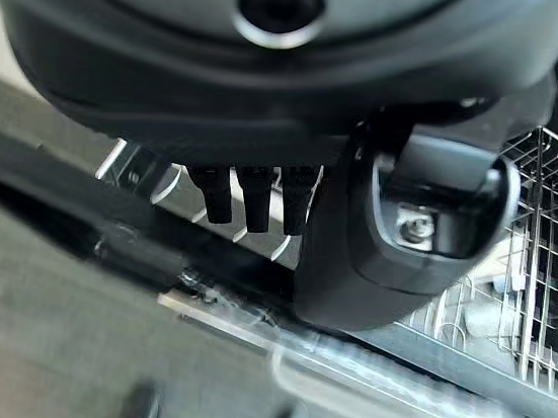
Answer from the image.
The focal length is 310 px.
**How far off is pixel <239, 246> from pixel <376, 272>? Answer in centimeters.**
~7.7 centimetres

**Give me the depth of pixel <376, 272>. Answer in centimeters.**
~6.6 centimetres

**Pixel <8, 83> from pixel <315, 264>, distance? Answer in centimeters.**
~90.5 centimetres

**distance from camera to pixel <4, 102>? Answer in centimeters.**
~67.0 centimetres

**What depth would a depth sensor at the camera report for pixel <315, 264>? Answer in centimeters.**
~8.4 centimetres

**Pixel <203, 409> or pixel <239, 246>, which one's closer?**
Pixel <239, 246>

**distance from camera to pixel <203, 180>? Answer in centimeters.**
~12.0 centimetres

**What depth does the camera see pixel <8, 83> at? Answer in centimeters.**
~68.5 centimetres

